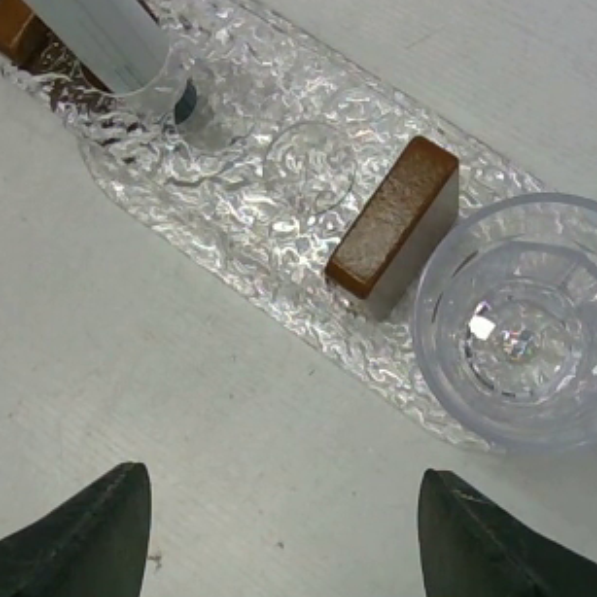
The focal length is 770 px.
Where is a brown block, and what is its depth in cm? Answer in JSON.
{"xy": [387, 245], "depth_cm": 26.6}
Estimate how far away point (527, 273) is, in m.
0.266
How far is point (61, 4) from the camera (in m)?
0.250
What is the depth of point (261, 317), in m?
0.358
